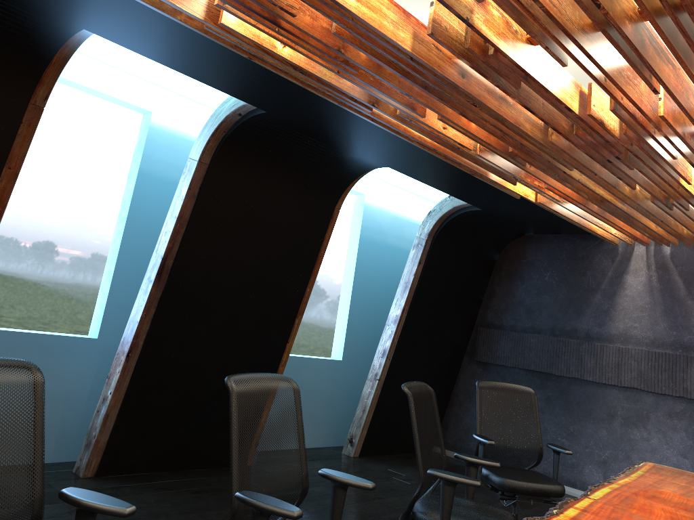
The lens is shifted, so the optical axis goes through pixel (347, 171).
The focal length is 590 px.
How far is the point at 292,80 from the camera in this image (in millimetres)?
3685

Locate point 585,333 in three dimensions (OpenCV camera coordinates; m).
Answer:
(2.93, 1.99, 7.28)

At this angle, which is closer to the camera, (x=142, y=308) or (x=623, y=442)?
(x=142, y=308)

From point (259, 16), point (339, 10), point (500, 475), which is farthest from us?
point (500, 475)

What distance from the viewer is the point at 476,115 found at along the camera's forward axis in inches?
150

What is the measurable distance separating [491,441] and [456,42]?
3214mm

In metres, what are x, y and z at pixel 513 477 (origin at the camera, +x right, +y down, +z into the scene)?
(1.27, 2.35, 4.54)

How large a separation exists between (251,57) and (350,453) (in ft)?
18.1

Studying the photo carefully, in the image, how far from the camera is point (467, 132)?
4099 millimetres

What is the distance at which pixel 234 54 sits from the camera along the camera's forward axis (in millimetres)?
3720

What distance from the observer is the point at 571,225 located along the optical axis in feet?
23.4

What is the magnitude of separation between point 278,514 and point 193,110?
4.76 meters

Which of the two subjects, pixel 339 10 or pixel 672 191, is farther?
pixel 672 191

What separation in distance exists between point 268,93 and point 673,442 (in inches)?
225

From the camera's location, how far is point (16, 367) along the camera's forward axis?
2.13 m

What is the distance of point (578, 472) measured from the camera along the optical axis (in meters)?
6.90

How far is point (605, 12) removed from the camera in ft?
8.04

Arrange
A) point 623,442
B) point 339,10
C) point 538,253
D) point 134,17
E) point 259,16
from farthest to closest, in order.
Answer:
point 538,253, point 623,442, point 134,17, point 259,16, point 339,10

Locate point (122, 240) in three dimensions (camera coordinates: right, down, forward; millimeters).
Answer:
(-2151, 669, 5691)

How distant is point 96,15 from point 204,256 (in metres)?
2.38

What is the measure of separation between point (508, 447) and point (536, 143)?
2623 millimetres

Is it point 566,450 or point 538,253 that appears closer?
point 566,450

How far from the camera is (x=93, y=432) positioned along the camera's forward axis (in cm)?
490
